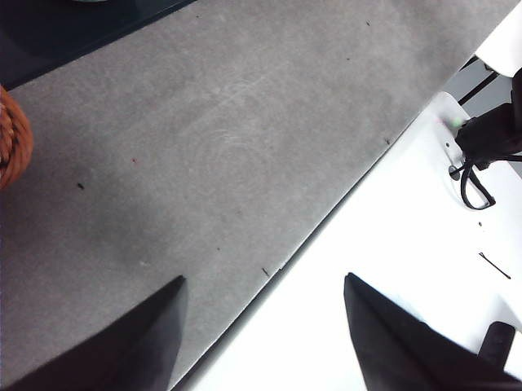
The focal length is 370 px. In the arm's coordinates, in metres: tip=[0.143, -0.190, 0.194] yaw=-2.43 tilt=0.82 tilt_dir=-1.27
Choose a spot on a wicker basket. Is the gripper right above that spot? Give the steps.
Wicker basket: pixel (15, 128)
Spot straight below the gripper: (174, 318)
Error right in the image ≈ -0.108 m
Error up in the image ≈ 0.093 m
Image right, in the arm's axes = (cos(yaw), sin(yaw)) = (cos(-2.43), sin(-2.43)) = (-0.757, -0.653)
Image up, in the arm's axes = (-sin(yaw), cos(yaw)) = (0.653, -0.757)
Move = error right × image right + error up × image up = -0.108 × (-0.757, -0.653) + 0.093 × (0.653, -0.757) = (0.142, 0.000) m
New position = tip + move = (0.143, -0.190) + (0.142, 0.000) = (0.285, -0.190) m
Distance to move = √(0.142² + 0.000²) = 0.142 m
Lined up (within 0.02 m)? 0.142 ≥ 0.02, so no
